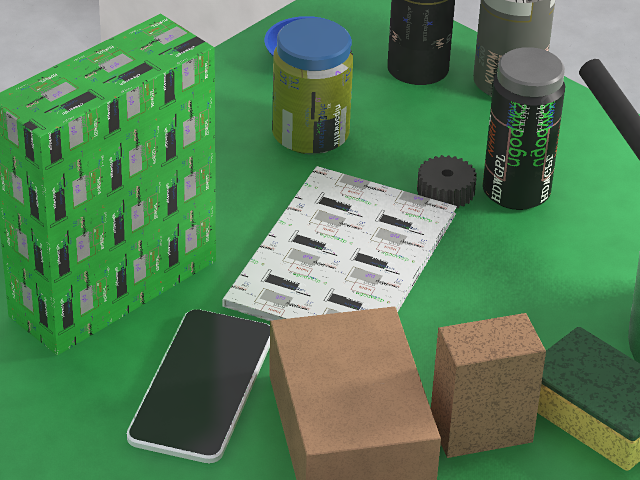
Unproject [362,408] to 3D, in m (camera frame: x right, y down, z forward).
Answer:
(0.032, 0.125, 1.448)

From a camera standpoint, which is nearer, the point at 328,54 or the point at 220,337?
the point at 220,337

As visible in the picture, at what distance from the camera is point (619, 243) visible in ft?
5.569

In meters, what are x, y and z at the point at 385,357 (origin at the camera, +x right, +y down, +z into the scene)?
(0.050, 0.090, 1.490)

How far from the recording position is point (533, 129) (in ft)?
5.459

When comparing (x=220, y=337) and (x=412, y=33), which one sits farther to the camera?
(x=412, y=33)

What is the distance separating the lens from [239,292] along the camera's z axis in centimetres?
162.0

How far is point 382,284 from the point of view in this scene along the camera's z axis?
5.358 ft

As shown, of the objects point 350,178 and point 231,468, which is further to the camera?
point 350,178

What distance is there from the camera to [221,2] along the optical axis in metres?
3.054

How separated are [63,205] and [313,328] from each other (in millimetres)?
214

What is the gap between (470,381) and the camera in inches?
56.92

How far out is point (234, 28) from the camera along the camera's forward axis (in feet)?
10.048

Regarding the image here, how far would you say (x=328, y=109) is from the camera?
174.5 cm

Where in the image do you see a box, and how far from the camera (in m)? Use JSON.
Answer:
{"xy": [487, 384], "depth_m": 1.453}

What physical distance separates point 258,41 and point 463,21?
161.8 centimetres

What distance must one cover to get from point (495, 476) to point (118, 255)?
13.70 inches

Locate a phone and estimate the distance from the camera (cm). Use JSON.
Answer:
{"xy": [200, 386], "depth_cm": 153.5}

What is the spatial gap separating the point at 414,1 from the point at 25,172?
492mm
